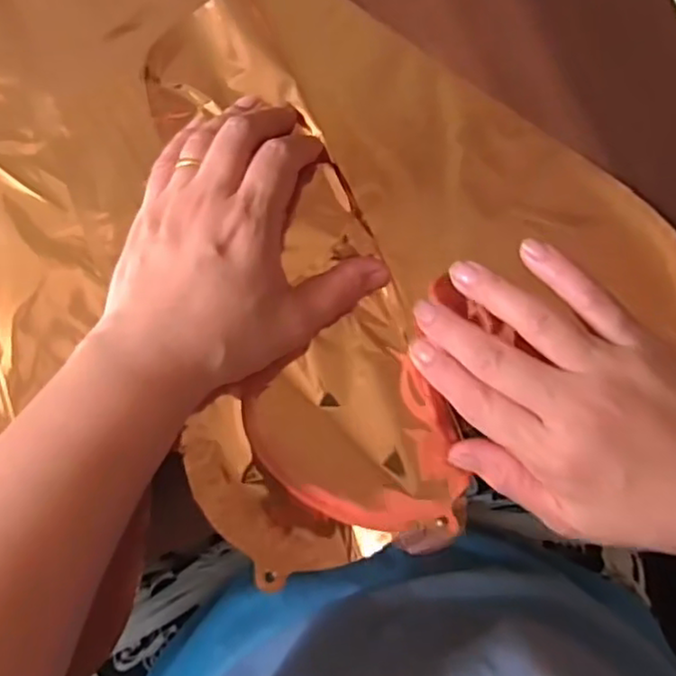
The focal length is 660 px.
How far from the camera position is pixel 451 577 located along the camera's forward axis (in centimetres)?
43.7

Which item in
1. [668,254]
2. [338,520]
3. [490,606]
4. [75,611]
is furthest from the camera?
[490,606]

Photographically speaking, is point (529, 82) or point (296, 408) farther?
point (529, 82)

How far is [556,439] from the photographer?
0.275 metres

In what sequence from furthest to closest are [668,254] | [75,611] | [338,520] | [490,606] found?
[490,606]
[668,254]
[338,520]
[75,611]

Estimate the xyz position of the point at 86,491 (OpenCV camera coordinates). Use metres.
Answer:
(-0.098, 0.058, 0.255)

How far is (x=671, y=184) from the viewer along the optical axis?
35.1cm

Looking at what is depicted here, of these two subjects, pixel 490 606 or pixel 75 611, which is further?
pixel 490 606

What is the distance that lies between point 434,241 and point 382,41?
112 millimetres

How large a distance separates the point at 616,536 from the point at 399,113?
219 millimetres

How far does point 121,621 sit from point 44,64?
0.895ft

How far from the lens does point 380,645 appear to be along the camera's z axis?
1.251 feet

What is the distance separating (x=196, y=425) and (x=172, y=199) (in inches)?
4.12

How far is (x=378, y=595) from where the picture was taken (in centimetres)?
41.9

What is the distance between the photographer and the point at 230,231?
10.73 inches

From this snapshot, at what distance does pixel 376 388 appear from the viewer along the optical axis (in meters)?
0.317

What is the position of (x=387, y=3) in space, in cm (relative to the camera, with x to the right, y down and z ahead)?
(2.6, -18.1, 34.7)

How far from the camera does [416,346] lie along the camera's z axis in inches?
12.66

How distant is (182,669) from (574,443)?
33.4 cm

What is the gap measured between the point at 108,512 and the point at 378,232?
17.8cm

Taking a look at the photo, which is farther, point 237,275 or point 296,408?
point 296,408

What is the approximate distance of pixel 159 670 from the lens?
0.472 meters

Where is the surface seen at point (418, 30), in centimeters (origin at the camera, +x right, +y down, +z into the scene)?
(4.2, -16.6, 34.8)
